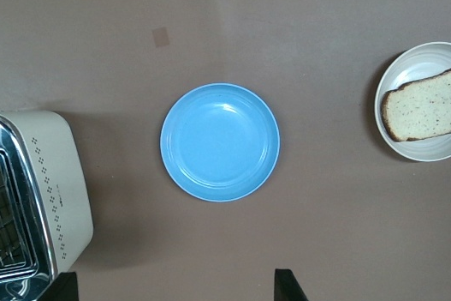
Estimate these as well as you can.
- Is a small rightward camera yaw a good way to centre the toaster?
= no
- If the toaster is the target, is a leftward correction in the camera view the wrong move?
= no
